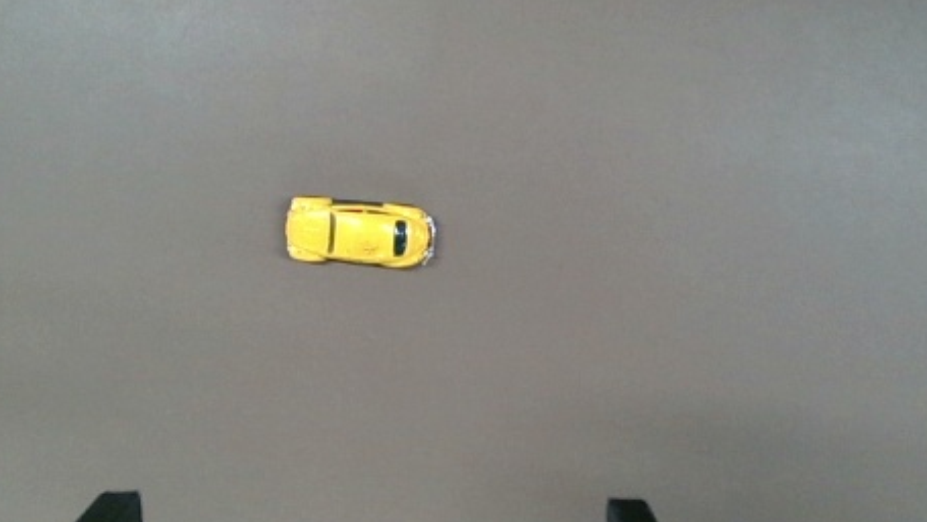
Prompt: Sanity check: how long is the car really, in cm? Tell me briefly.
Response: Looks like 10.9 cm.

Prompt: Is the car's width under 10 cm? Write 1 for yes and 0 for no.
Response: 1

Prompt: Need depth of the car from the camera. (in cm) Tell me briefly.
Response: Looks like 56.3 cm.

